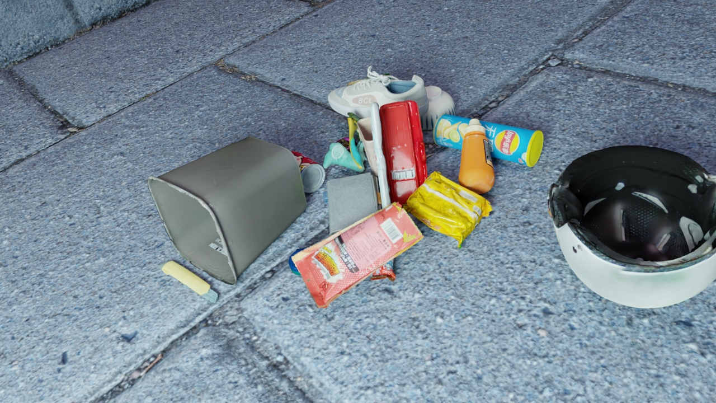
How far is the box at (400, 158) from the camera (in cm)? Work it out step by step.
Edge pixels: (388, 103), (405, 203)
Real span parallel to the image plane ≈ 18.5 cm
Span in the image = √((405 - 388)² + (203 - 103)²) = 101 px
Focal length ≈ 510 px
Depth = focal length · real span / span in the image = 510 · 18.5 / 101 = 93.4 cm
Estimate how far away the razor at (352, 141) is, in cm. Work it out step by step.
Edge pixels: (350, 116), (359, 171)
Real span parallel to the image plane ≈ 11.9 cm
Span in the image = √((359 - 350)² + (171 - 116)²) = 56 px
Depth = focal length · real span / span in the image = 510 · 11.9 / 56 = 108.4 cm
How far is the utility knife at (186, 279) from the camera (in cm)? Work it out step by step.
Edge pixels: (164, 264), (217, 297)
Real span parallel to the image plane ≈ 11.6 cm
Span in the image = √((217 - 164)² + (297 - 264)²) = 62 px
Depth = focal length · real span / span in the image = 510 · 11.6 / 62 = 95.4 cm
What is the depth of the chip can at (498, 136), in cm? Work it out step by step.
Edge pixels: (432, 130), (542, 150)
Real span parallel to the image plane ≈ 22.5 cm
Span in the image = √((542 - 432)² + (150 - 130)²) = 112 px
Depth = focal length · real span / span in the image = 510 · 22.5 / 112 = 102.5 cm
